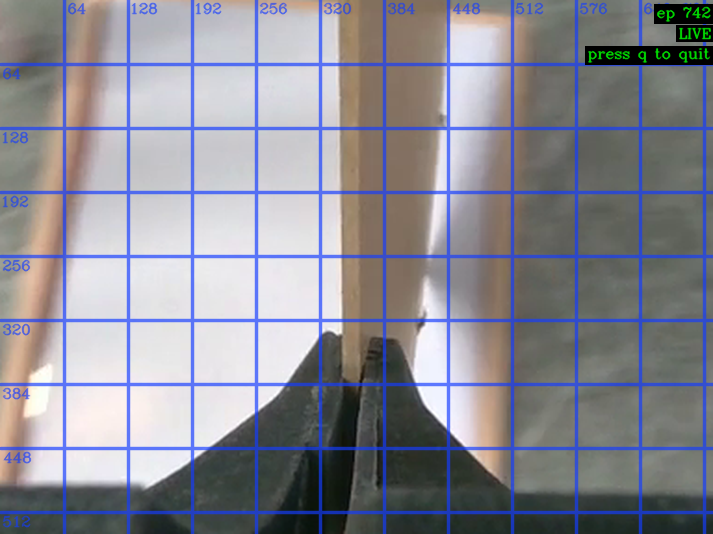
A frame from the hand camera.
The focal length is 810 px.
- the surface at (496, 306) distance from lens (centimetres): 55.6
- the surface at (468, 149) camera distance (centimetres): 57.8
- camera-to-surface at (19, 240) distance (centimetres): 59.8
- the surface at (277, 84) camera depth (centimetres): 61.1
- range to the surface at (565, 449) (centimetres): 54.5
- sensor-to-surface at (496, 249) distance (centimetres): 56.5
